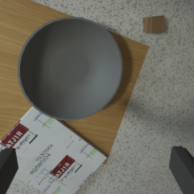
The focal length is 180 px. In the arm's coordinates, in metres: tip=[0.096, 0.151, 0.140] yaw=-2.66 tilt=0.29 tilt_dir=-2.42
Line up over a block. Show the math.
Block: pixel (153, 24)
Going straight down, the gripper lands at: (61, 82)
Gap right in the image ~ 0.162 m
Gap up in the image ~ 0.097 m
Image right, in the arm's axes = (cos(yaw), sin(yaw)) = (cos(-2.66), sin(-2.66)) = (-0.886, -0.463)
Image up, in the arm's axes = (-sin(yaw), cos(yaw)) = (0.463, -0.886)
Move = gap right * image right + gap up * image up = 0.162 * (-0.886, -0.463) + 0.097 * (0.463, -0.886) = (-0.099, -0.161) m
Target = tip + move = (0.096, 0.151) + (-0.099, -0.161) = (-0.003, -0.010) m
Length of the move = sqrt((-0.099)**2 + (-0.161)**2) = 0.189 m
Lined up to begin with (within 0.02 m)? 0.189 >= 0.02, so no
